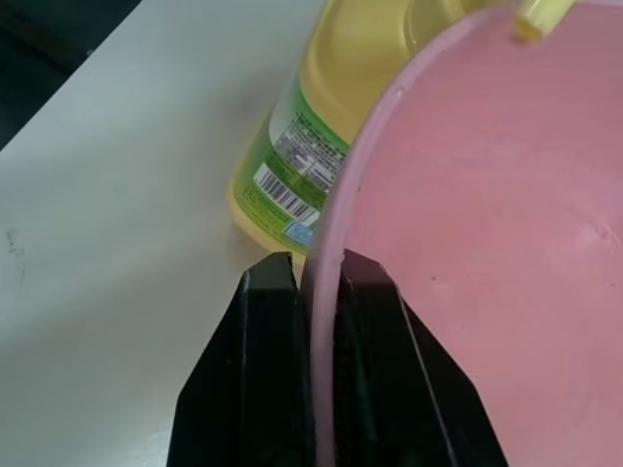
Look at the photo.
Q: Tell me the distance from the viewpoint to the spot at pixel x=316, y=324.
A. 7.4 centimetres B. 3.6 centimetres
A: A
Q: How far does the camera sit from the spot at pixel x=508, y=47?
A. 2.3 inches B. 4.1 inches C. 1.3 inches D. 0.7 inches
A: B
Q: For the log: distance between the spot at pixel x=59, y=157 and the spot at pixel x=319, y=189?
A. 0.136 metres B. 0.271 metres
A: A
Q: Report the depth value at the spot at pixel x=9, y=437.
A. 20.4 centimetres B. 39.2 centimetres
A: A
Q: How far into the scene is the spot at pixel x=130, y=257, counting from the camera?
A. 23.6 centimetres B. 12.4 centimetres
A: A
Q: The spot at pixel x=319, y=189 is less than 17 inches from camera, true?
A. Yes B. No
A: A
